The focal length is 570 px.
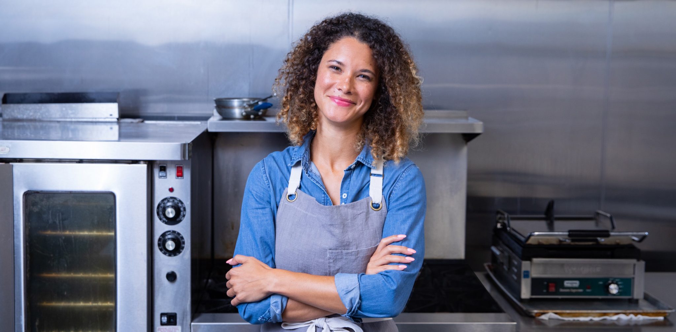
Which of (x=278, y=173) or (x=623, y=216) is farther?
(x=623, y=216)

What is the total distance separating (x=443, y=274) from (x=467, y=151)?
57 cm

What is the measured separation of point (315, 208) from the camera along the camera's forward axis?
126 centimetres

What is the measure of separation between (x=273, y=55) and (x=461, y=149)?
83 centimetres

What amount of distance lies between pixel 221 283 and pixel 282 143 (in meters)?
0.56

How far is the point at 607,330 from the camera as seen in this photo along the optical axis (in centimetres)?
177

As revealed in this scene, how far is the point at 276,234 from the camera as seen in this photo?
1.28 m

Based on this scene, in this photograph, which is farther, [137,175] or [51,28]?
[51,28]

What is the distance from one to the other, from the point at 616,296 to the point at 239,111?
1.42 m

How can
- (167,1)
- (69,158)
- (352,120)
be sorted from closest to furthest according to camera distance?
1. (352,120)
2. (69,158)
3. (167,1)

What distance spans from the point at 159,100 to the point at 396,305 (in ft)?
4.87

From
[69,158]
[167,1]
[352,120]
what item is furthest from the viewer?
[167,1]

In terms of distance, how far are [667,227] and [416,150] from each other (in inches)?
47.3

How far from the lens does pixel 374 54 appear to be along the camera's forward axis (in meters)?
1.27

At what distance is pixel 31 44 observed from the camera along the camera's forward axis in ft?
7.37

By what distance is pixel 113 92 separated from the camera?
2.21 meters

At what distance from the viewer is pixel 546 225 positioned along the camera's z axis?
2.05 m

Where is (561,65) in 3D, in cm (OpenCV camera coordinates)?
(93, -42, 235)

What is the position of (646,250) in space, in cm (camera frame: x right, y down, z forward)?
(134, 37, 247)

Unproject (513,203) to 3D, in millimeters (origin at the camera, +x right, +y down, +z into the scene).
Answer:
(741, 157, 2404)

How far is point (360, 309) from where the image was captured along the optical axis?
117cm

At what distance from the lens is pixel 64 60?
7.38 ft

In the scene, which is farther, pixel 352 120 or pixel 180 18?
pixel 180 18
